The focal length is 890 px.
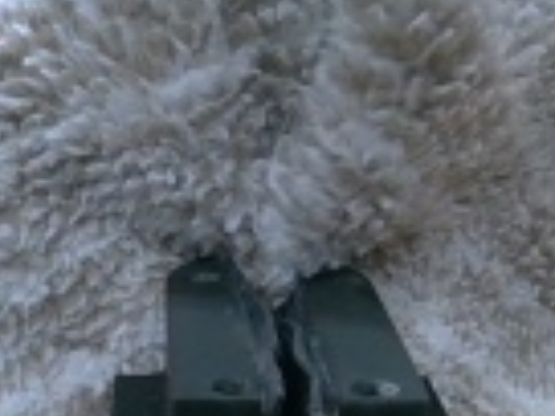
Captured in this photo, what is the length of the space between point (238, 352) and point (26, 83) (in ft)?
0.14

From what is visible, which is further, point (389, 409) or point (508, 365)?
point (508, 365)

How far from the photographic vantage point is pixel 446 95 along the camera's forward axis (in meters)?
0.11

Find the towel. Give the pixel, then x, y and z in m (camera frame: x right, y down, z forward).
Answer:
(287, 99), at (0.001, -0.013, 0.107)

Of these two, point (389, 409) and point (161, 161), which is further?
point (161, 161)

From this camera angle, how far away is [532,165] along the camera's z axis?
123 millimetres

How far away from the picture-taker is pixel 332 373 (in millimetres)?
82

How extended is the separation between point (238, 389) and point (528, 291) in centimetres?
6.1

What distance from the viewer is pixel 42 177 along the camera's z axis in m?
0.10

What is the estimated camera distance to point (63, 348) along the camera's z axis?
103 millimetres

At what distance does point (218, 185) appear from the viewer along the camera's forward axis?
105mm

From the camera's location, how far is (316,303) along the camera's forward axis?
0.10 metres

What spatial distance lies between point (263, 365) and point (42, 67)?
0.139ft

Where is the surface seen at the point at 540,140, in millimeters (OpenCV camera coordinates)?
(34, -9, 122)

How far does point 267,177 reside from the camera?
4.18 inches

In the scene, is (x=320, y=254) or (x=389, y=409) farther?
(x=320, y=254)

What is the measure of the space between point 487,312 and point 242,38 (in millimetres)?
50

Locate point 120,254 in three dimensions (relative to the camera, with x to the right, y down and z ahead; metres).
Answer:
(-0.019, 0.006, 0.105)
